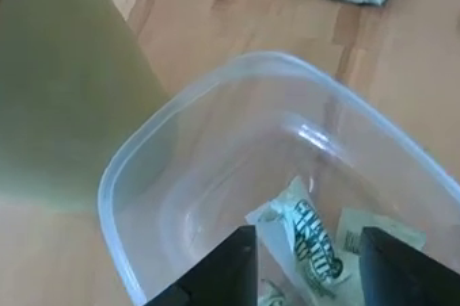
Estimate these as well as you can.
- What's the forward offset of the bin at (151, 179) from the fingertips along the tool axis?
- 7.8 centimeters
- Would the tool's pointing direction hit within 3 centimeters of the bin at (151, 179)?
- no
